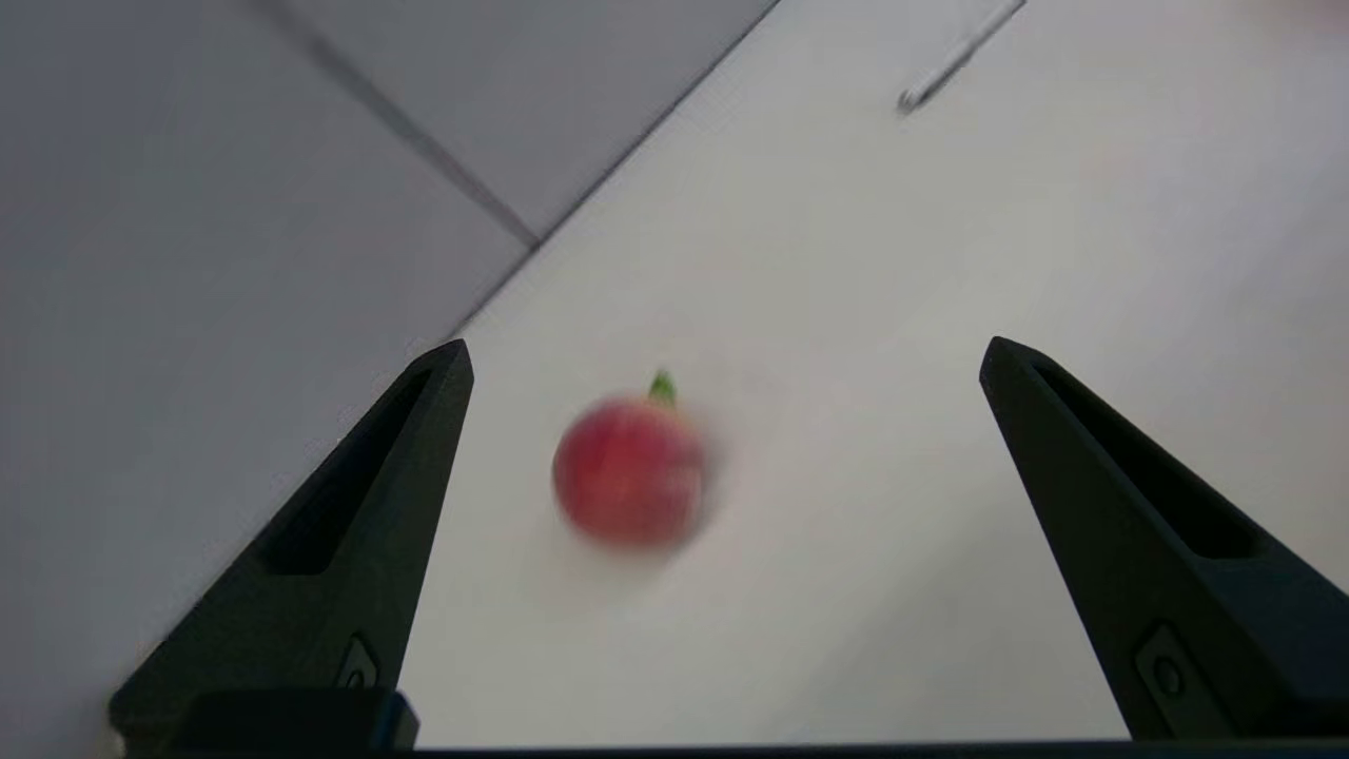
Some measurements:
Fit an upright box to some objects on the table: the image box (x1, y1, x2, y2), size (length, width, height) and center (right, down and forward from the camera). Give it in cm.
red toy fruit: [552, 372, 704, 546], [8.1, 5.8, 7.3], [-1.1, 3.8, 32.4] cm

